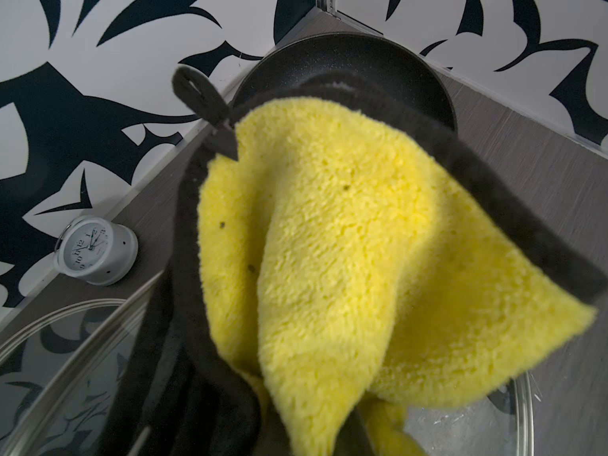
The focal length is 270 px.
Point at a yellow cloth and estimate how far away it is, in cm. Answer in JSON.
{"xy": [368, 285], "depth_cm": 6.3}
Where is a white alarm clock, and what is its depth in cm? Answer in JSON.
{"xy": [95, 247], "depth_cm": 36.9}
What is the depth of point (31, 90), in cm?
30.0
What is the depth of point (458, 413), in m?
0.087
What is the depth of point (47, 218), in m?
0.378
